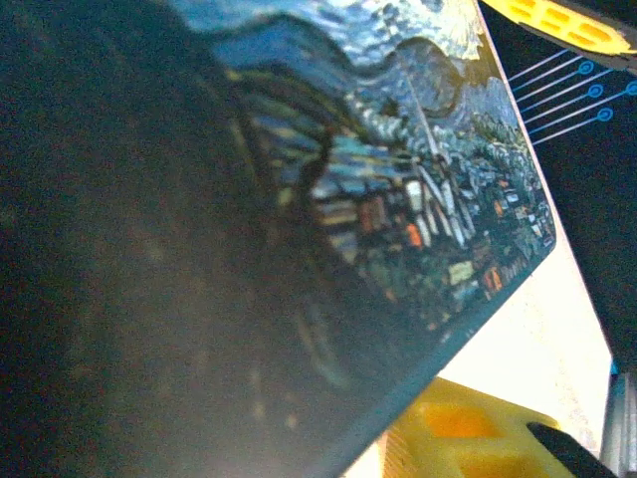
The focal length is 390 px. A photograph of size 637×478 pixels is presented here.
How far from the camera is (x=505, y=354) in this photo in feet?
0.813

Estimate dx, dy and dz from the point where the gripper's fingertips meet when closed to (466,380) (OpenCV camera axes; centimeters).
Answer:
(7.5, 4.0, 10.7)

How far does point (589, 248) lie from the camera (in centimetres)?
57.4

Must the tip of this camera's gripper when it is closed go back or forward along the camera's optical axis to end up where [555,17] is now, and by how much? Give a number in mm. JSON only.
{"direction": "forward", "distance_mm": 20}

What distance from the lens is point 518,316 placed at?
28.7cm

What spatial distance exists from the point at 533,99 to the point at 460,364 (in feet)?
1.818

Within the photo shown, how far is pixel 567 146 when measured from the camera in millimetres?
577

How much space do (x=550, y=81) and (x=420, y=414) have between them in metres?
0.672

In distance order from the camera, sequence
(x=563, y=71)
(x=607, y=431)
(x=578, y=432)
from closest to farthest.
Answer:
(x=578, y=432), (x=607, y=431), (x=563, y=71)

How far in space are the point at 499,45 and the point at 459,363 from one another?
0.607 metres

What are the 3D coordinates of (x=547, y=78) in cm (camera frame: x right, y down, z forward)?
(35.0, -24.4, 58.4)

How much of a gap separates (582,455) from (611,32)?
0.361 ft

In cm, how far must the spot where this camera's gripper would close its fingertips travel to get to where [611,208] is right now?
62.7

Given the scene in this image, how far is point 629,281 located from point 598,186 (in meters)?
0.142

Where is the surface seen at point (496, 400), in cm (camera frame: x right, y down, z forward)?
(3.2, 2.9, 6.9)

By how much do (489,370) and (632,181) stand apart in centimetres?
48.5

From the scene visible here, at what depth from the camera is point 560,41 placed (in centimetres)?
13.0

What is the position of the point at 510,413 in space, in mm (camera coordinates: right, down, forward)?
(32, 30, 65)

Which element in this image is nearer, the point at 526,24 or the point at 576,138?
the point at 526,24

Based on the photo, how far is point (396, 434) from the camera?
2.51 inches

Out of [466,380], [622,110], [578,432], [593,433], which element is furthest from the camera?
[622,110]

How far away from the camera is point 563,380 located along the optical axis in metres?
0.322

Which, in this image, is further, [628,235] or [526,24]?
[628,235]

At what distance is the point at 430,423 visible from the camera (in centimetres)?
6.8

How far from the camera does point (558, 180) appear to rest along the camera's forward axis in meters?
0.589

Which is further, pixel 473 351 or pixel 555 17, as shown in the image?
pixel 473 351

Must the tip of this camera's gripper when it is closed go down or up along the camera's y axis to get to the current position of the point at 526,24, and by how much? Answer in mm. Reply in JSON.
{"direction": "up", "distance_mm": 108}
